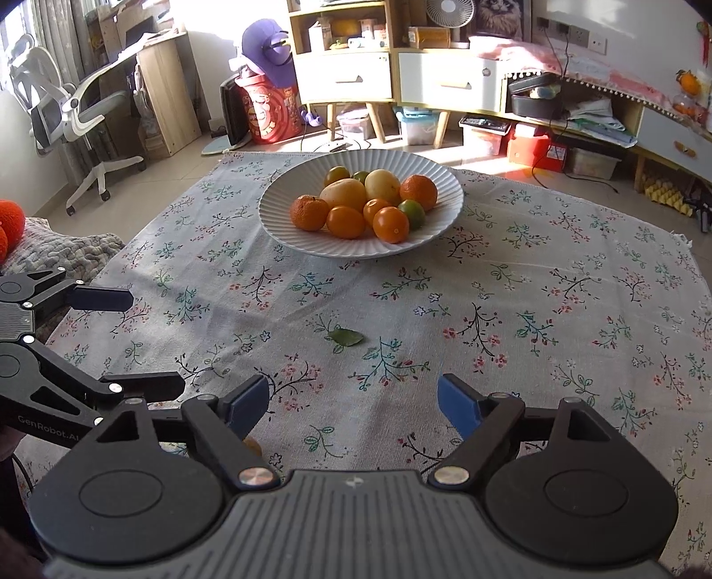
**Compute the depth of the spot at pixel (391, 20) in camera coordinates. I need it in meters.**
0.818 meters from the camera.

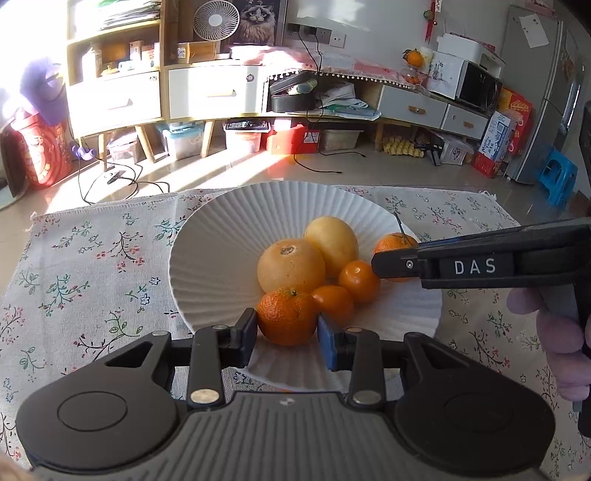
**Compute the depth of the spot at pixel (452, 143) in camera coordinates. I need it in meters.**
1.330 meters from the camera.

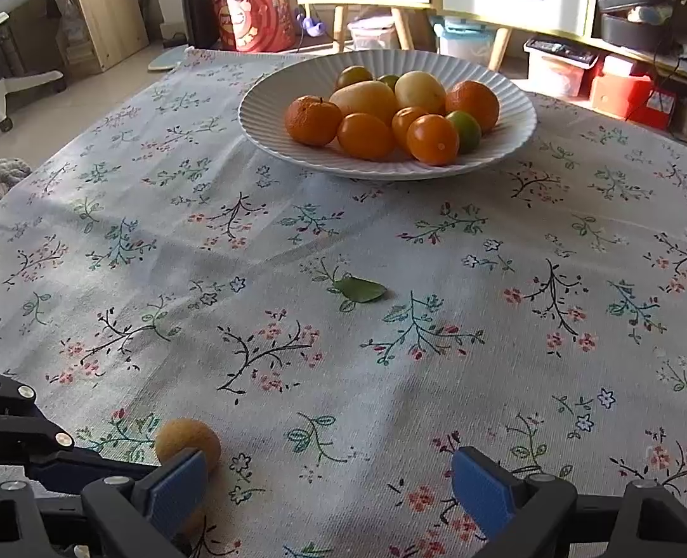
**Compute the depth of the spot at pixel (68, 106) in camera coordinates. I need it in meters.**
1.419 meters from the camera.

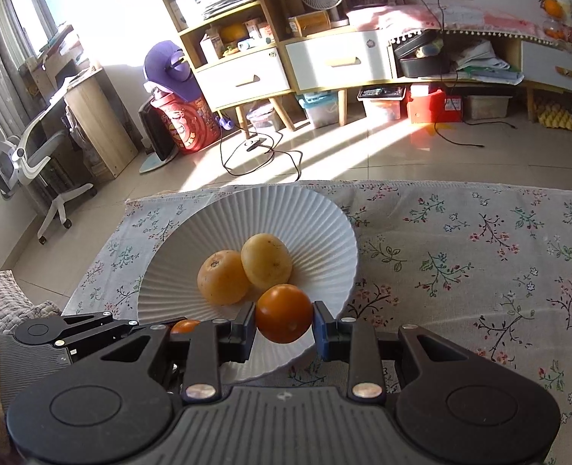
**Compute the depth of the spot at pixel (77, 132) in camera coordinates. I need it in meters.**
1.309 meters from the camera.

